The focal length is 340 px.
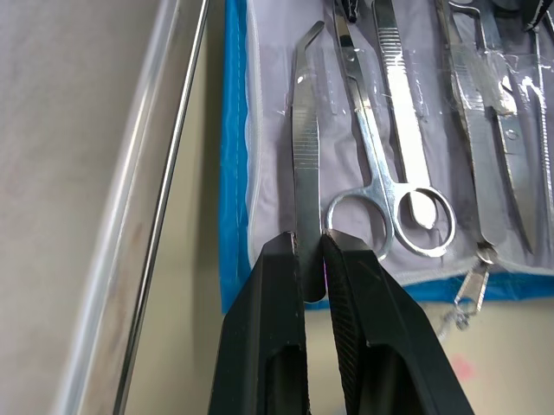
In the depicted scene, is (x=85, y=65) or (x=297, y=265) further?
(x=85, y=65)

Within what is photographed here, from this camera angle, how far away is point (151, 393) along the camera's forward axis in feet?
0.36

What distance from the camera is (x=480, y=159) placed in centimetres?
12.2

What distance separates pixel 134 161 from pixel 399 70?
0.350 ft

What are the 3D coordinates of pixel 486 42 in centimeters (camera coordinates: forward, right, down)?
(13.8, 8.6, -6.8)

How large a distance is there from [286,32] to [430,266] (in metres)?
0.10

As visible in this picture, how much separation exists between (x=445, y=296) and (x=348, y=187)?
0.155 feet

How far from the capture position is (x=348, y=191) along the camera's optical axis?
113mm

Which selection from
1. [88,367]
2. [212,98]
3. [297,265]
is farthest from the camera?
[212,98]

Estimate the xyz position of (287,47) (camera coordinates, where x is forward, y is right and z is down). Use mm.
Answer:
(134, 4, -63)

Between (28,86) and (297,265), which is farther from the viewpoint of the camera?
(28,86)

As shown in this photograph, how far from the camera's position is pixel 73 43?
5.87 inches

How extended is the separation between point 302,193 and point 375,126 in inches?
1.53

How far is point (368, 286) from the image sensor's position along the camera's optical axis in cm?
7.0

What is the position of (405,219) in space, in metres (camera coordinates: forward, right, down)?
(0.117, 0.044, 0.004)

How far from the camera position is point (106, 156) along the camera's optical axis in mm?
132

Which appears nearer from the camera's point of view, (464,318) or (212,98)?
(464,318)

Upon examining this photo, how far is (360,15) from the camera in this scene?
0.14 meters

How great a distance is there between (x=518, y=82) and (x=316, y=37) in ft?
0.27

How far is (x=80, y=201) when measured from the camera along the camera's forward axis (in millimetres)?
128

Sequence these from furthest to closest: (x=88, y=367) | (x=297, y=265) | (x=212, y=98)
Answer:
(x=212, y=98), (x=88, y=367), (x=297, y=265)

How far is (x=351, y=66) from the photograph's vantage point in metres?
0.13

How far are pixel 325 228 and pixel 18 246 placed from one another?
112mm
